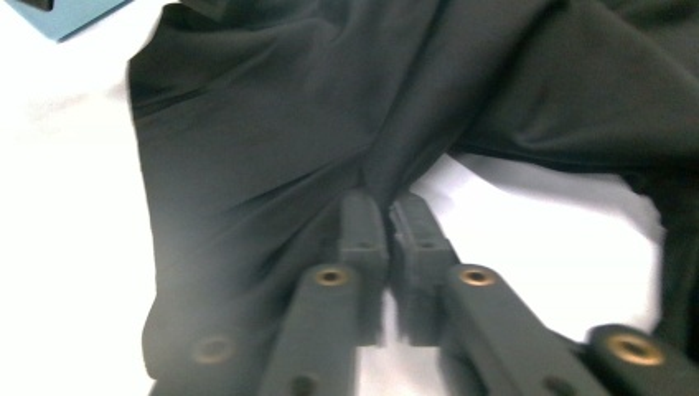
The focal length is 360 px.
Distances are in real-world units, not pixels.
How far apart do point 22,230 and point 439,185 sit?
0.176 m

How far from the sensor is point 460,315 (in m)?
0.063

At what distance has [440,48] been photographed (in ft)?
0.379

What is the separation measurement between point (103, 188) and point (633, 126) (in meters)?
0.192

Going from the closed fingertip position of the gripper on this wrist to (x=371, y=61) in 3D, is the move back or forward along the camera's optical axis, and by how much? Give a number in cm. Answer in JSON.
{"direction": "forward", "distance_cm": 3.2}

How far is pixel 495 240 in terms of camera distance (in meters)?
0.115

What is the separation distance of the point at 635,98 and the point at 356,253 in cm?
8.6

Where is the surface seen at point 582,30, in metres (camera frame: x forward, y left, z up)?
(0.111, -0.073, 0.052)

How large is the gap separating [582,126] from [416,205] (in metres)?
0.052

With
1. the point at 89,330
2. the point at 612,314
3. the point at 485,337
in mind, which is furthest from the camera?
the point at 89,330

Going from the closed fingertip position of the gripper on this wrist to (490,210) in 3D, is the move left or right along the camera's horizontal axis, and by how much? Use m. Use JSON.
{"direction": "right", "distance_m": 0.038}

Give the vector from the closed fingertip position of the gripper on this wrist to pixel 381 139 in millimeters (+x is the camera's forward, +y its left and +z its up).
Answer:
(4, -2, 25)

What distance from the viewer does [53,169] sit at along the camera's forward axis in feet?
0.552

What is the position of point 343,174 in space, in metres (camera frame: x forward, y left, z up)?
(0.120, 0.002, 0.008)

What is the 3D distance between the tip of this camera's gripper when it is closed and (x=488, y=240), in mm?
37

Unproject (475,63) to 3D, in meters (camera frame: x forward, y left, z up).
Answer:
(0.105, -0.037, 0.040)

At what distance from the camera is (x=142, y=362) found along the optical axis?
0.340ft

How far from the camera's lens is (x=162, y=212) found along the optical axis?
12.7cm

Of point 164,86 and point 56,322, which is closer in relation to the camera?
point 56,322

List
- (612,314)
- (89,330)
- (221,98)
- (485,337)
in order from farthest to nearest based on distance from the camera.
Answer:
1. (221,98)
2. (89,330)
3. (612,314)
4. (485,337)

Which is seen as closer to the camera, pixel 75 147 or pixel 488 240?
pixel 488 240

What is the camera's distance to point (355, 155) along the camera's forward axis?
0.398 ft

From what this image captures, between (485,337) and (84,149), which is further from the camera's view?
(84,149)

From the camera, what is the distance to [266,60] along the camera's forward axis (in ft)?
0.531

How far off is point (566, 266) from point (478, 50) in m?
0.069

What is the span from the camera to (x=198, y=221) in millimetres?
117

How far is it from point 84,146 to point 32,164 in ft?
0.093
